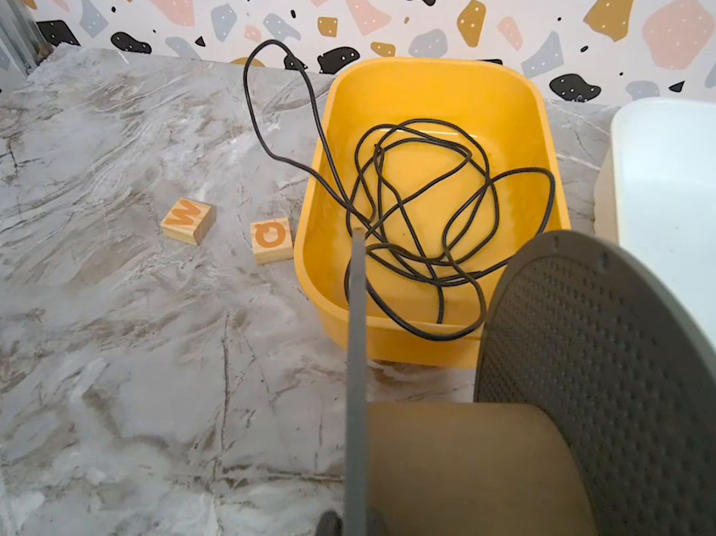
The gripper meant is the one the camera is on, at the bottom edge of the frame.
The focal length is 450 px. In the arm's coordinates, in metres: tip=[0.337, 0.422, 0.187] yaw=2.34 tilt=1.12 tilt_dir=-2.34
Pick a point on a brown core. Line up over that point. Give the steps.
Brown core: pixel (470, 505)
Going straight down, the gripper lands at: (345, 533)
Error right in the picture ≈ 0.031 m
Error up in the picture ≈ 0.009 m
Picture right, in the arm's axes = (cos(yaw), sin(yaw)) = (cos(2.34), sin(2.34)) = (-0.696, 0.718)
Picture up, in the arm's axes = (-sin(yaw), cos(yaw)) = (-0.718, -0.696)
Move = error right × picture right + error up × picture up = 0.031 × (-0.696, 0.718) + 0.009 × (-0.718, -0.696) = (-0.028, 0.016) m
Goal = tip + move = (0.337, 0.422) + (-0.028, 0.016) = (0.309, 0.438) m
Distance to move = √((-0.028)² + 0.016²) = 0.032 m
Lined up before the move (within 0.02 m)? 0.032 ≥ 0.02, so no
